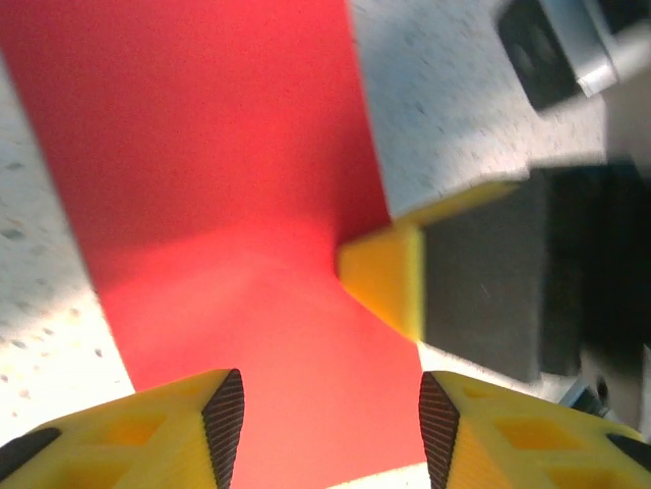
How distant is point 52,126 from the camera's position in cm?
10.7

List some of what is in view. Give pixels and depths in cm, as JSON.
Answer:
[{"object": "sheet", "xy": [203, 153], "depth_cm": 12.6}]

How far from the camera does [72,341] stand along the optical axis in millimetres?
117

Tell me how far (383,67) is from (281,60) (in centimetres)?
6.5

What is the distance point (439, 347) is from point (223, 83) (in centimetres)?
10.6

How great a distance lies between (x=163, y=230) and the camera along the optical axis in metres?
0.124

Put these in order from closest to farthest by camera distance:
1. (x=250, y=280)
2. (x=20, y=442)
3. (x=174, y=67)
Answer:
(x=20, y=442)
(x=174, y=67)
(x=250, y=280)

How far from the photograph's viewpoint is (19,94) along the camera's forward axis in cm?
10.2

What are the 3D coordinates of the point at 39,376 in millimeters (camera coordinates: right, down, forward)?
(-82, 38, 113)

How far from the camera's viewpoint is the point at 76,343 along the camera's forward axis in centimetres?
11.8

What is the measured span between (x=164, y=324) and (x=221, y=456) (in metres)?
0.061

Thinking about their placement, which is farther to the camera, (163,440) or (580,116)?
(580,116)

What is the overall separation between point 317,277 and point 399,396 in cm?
7.0

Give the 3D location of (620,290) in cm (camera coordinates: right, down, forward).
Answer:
(7.9, 1.3, 10.5)

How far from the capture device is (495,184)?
12.8 cm

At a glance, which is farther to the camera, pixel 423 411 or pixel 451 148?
pixel 451 148

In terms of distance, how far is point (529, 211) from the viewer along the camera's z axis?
0.102 meters

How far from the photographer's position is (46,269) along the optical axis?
0.110 m
